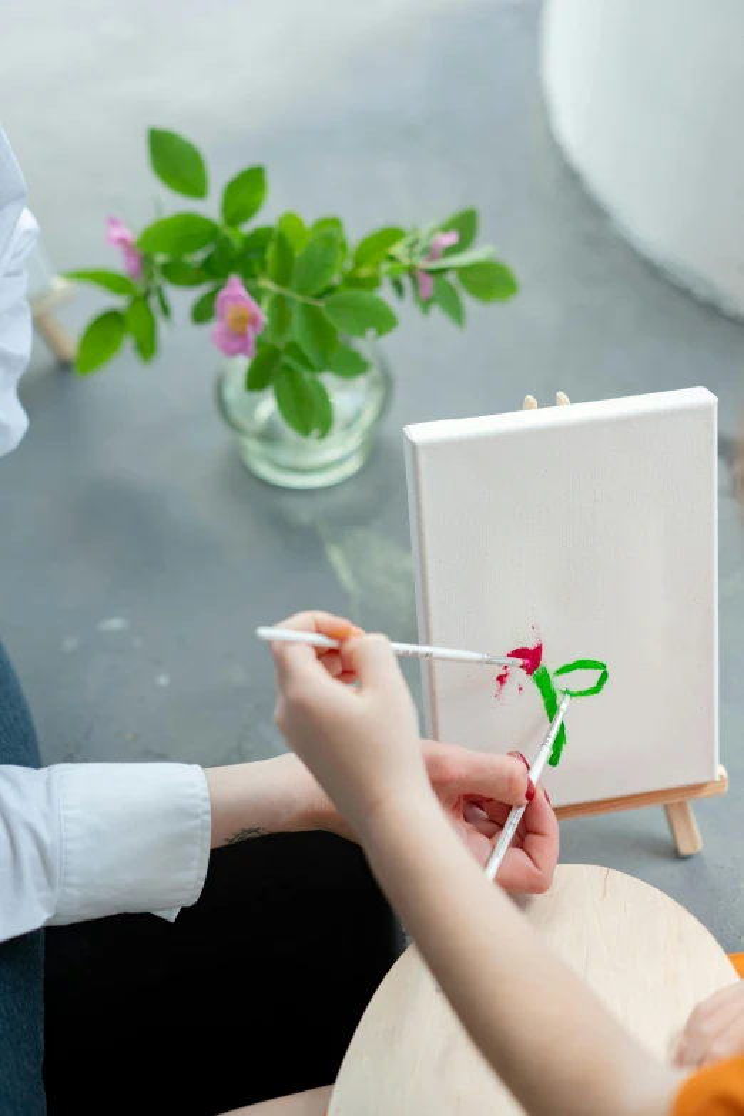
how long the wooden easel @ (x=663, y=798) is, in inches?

12.4

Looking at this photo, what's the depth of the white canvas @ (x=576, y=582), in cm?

87.5

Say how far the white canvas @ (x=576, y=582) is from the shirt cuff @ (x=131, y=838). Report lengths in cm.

28.2

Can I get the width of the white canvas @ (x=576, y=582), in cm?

16.6

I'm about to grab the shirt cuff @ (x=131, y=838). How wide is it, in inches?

4.4

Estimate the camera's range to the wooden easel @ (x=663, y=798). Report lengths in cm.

95.9

